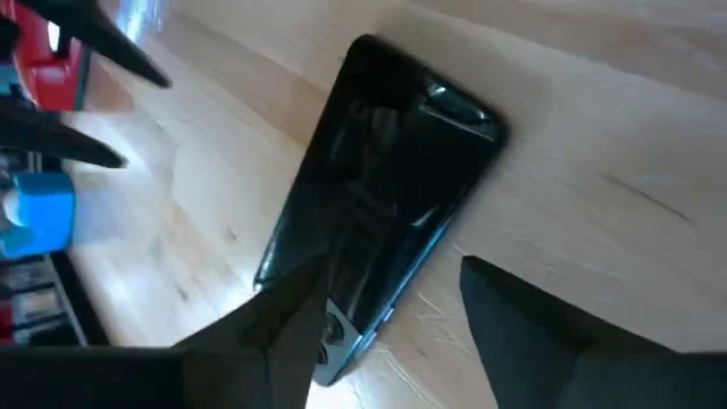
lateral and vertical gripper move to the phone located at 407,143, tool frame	6 mm right / 29 mm up.
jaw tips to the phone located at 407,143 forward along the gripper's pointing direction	52 mm.
